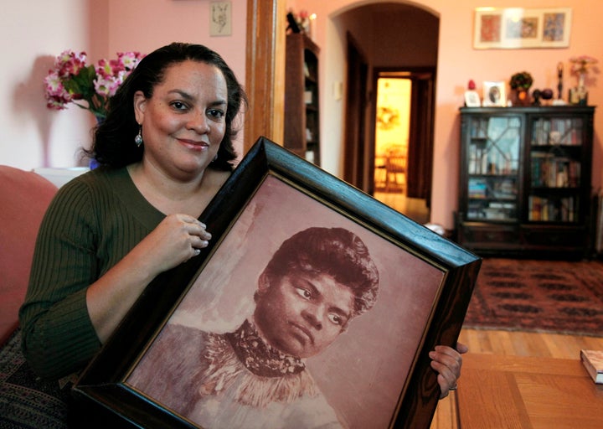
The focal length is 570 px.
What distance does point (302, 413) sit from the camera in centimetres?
85

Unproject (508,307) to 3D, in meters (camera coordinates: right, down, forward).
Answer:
(1.42, 0.64, 3.91)

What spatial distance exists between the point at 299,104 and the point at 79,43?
220cm

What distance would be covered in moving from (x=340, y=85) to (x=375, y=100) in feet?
9.53

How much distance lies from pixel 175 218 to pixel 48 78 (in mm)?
1793

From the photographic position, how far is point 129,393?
0.82 m

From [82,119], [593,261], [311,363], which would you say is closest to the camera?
[311,363]

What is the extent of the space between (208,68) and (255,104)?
1998 millimetres

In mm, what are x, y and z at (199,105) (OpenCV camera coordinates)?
(-199, -213, 1118)

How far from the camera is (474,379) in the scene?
1.52 m

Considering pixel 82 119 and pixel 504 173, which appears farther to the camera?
pixel 504 173

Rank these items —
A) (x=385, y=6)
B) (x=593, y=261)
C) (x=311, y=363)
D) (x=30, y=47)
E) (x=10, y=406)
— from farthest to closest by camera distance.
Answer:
(x=385, y=6), (x=593, y=261), (x=30, y=47), (x=10, y=406), (x=311, y=363)

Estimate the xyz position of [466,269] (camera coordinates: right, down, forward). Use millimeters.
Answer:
(286, 95, 989)

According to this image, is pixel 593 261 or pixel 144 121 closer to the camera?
pixel 144 121

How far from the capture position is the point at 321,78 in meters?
5.82

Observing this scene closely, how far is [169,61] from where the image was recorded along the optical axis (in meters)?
1.13

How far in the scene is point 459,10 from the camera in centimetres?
600

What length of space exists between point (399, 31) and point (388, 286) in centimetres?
841

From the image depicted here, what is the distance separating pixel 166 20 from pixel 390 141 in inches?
443

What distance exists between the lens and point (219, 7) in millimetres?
3035

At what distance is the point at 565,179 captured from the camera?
5762 millimetres

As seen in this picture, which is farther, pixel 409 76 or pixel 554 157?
pixel 409 76

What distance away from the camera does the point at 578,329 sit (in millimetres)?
3436
